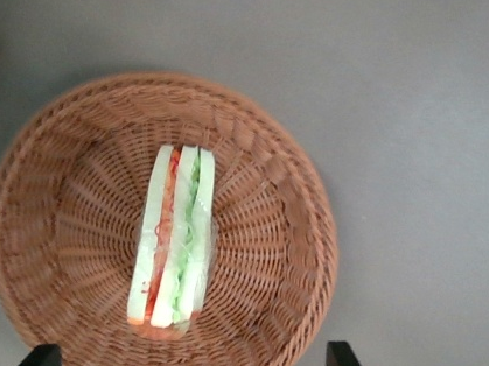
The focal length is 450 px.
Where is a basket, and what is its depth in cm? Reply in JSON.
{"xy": [63, 265], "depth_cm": 42.7}
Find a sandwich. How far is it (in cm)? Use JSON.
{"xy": [175, 239], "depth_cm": 32.9}
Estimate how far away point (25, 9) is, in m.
0.393
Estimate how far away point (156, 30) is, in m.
0.388
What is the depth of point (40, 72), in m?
0.402
